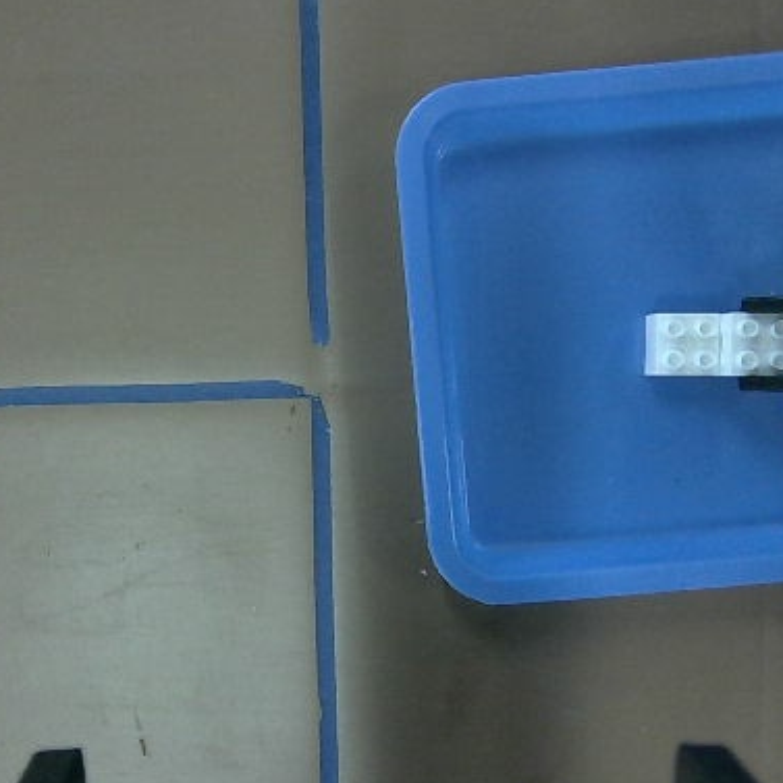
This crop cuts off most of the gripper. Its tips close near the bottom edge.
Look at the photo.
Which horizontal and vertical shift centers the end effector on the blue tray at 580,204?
The offset is 13 centimeters right and 13 centimeters up.
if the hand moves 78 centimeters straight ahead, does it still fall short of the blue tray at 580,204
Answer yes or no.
No
